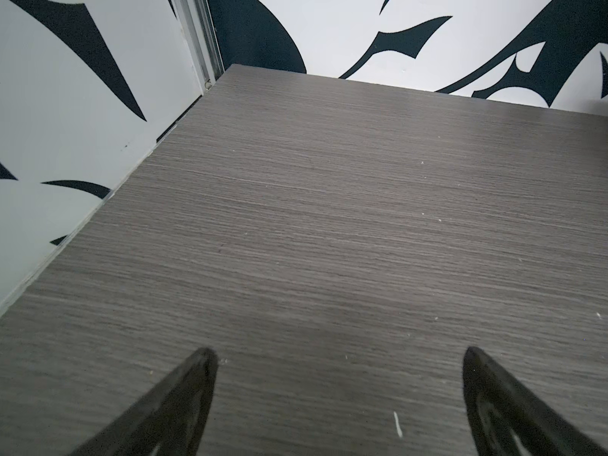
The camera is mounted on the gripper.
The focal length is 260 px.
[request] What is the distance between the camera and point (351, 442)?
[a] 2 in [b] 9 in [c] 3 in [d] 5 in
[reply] d
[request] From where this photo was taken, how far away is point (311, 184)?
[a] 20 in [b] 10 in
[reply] b
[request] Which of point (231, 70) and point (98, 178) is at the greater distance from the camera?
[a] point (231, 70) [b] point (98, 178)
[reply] a
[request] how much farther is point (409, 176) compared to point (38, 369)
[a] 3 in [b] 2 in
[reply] a
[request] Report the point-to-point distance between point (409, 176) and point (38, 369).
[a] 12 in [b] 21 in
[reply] a
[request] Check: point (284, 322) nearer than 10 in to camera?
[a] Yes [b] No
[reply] a
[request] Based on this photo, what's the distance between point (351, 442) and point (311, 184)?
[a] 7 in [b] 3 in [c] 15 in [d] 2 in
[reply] a
